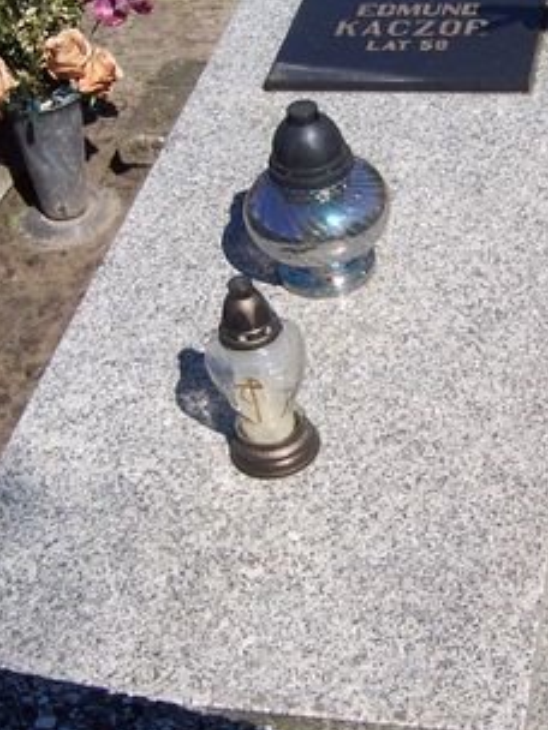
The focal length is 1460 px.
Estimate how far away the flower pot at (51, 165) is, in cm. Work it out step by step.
Endpoints: (44, 100), (60, 222)
True size ≈ 20.2 cm
Apparent size = √((60 - 44)² + (222 - 100)²) = 123 px
Depth = focal length · true size / apparent size = 1460 · 20.2 / 123 = 239.8 cm
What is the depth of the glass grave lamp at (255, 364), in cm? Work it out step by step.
Endpoints: (233, 275), (288, 476)
True size ≈ 23.8 cm
Apparent size = √((288 - 233)² + (476 - 275)²) = 208 px
Depth = focal length · true size / apparent size = 1460 · 23.8 / 208 = 167.1 cm
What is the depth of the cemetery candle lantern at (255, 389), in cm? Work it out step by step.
Endpoints: (233, 275), (288, 476)
True size ≈ 23.8 cm
Apparent size = √((288 - 233)² + (476 - 275)²) = 208 px
Depth = focal length · true size / apparent size = 1460 · 23.8 / 208 = 167.1 cm
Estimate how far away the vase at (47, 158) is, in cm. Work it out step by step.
Endpoints: (43, 101), (67, 222)
True size ≈ 20.2 cm
Apparent size = √((67 - 43)² + (222 - 101)²) = 123 px
Depth = focal length · true size / apparent size = 1460 · 20.2 / 123 = 239.8 cm
